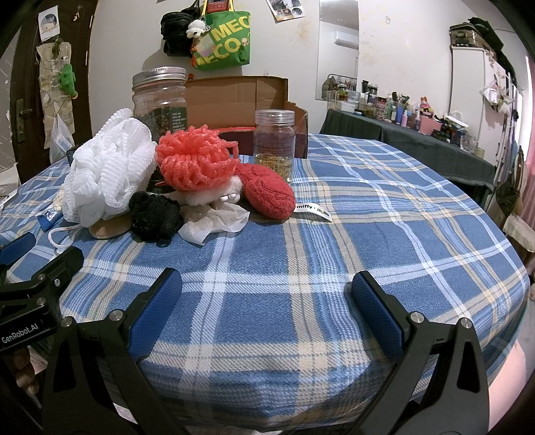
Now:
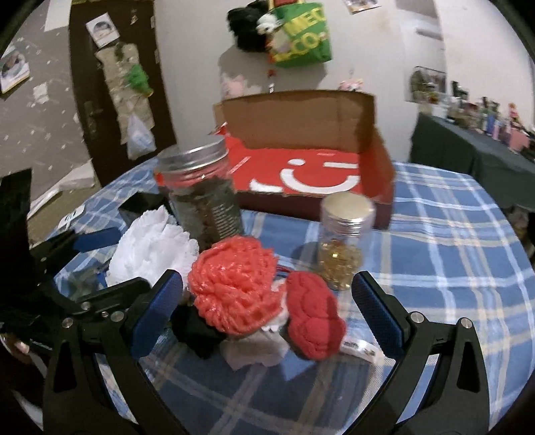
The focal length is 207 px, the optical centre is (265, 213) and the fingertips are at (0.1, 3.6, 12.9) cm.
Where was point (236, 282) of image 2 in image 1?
[201, 146]
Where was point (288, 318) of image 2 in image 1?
[243, 187]
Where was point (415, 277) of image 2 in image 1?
[339, 178]
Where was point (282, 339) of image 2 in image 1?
[241, 208]
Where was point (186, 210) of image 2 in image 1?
[147, 120]
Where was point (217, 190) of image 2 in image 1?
[175, 100]
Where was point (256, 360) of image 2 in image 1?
[222, 228]
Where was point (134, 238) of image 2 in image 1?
[105, 131]
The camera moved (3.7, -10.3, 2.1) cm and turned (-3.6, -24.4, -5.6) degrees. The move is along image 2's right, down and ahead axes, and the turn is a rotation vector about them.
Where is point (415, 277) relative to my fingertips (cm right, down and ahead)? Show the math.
Match in image 1: (339, 178)
Lens distortion: too large to triangulate
Depth: about 15.3 cm
Right of the camera: about 14.4 cm
Down from the camera: about 6.2 cm
Offset = (right, down, depth) - fingertips = (14.4, 6.2, 15.3) - (0.1, 3.6, 12.9) = (14.3, 2.6, 2.4) cm
Would closing now pinch that exact spot? no
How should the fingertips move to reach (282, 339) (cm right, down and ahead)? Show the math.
Match in image 1: (241, 208)
Lens distortion: too large to triangulate
Depth: about 12.9 cm
Right of the camera: about 1.2 cm
Down from the camera: about 9.1 cm
Offset = (right, down, depth) - fingertips = (1.2, 9.1, 12.9) - (0.1, 3.6, 12.9) = (1.1, 5.5, 0.0) cm
Would closing now pinch that exact spot? no
